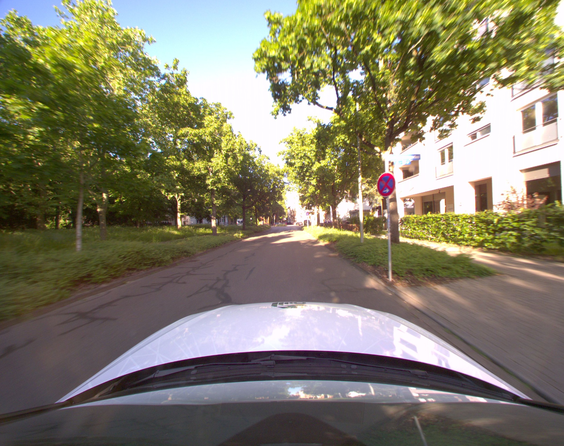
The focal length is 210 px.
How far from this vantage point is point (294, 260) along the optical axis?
8.42 meters

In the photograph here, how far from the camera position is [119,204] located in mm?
22898

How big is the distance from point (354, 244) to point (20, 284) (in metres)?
9.52

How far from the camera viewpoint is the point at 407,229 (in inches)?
557

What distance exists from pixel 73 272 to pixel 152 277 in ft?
6.22

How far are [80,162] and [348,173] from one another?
53.8ft

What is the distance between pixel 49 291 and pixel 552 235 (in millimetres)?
12963

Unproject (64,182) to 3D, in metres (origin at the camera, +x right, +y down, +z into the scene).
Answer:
(-6.22, -1.09, 5.93)

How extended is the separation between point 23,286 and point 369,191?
28327 mm

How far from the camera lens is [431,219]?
11339 mm

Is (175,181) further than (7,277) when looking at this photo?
Yes

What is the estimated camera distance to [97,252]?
6.40 metres

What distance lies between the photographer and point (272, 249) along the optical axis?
12.1 metres

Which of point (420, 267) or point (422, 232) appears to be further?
point (422, 232)

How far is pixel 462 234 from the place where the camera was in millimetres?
9558

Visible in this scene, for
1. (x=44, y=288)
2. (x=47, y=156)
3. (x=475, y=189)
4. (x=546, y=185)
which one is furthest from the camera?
(x=475, y=189)

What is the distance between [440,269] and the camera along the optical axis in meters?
5.34

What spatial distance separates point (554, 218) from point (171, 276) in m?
11.8

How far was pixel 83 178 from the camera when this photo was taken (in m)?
6.49

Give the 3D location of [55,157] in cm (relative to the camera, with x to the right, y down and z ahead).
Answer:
(-645, -176, 591)

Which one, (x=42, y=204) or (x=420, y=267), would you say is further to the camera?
(x=42, y=204)

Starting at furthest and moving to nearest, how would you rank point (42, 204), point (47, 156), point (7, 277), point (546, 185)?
1. point (42, 204)
2. point (546, 185)
3. point (47, 156)
4. point (7, 277)

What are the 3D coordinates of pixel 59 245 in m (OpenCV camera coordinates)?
(-11.18, 1.15, 10.44)
